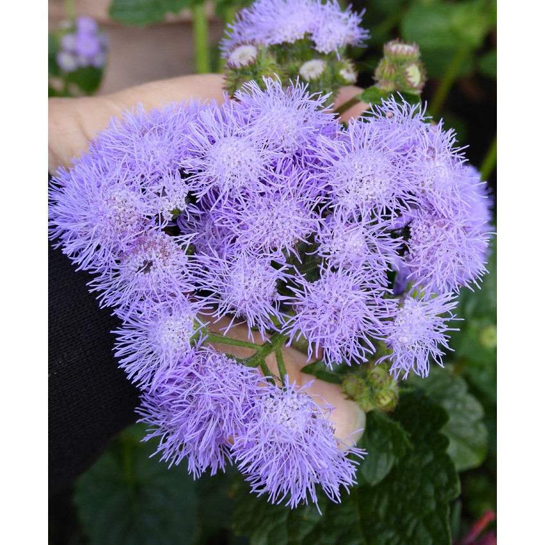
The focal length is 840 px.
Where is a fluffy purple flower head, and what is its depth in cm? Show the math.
Position in the image: (293, 448)
Edge pixels: (256, 402), (339, 499)
Apparent span = sqrt((339 - 256)^2 + (499 - 402)^2) = 128 px
Real span ≈ 2.3 cm
Depth = focal length * real span / apparent span = 840 * 2.3 / 128 = 15.1 cm
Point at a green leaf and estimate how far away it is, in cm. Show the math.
Position in the image: (460, 417)
Edge pixels: (436, 367), (479, 465)
Apparent span = sqrt((479 - 436)^2 + (465 - 367)^2) = 107 px
Real span ≈ 2.7 cm
Depth = focal length * real span / apparent span = 840 * 2.7 / 107 = 21.2 cm
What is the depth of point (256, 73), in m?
0.17
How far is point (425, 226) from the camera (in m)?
0.15
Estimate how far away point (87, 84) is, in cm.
25.9
